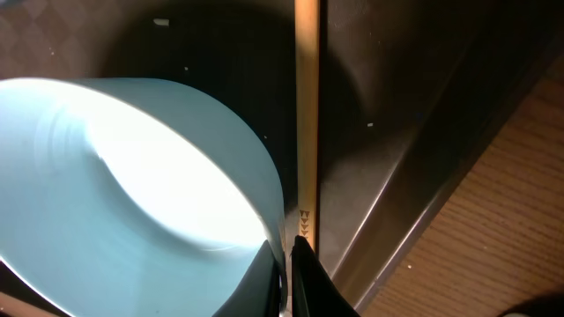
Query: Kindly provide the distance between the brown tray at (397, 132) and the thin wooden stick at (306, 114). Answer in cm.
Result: Approx. 3.3cm.
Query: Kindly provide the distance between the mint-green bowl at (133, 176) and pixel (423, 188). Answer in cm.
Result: Approx. 13.5cm.
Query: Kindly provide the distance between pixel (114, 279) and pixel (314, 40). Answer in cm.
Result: Approx. 14.8cm.
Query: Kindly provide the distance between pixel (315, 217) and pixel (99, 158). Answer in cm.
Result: Approx. 11.0cm.
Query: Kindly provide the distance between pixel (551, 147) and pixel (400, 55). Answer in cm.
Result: Approx. 6.1cm.
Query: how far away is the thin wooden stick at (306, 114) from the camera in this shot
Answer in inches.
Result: Approx. 4.1in.
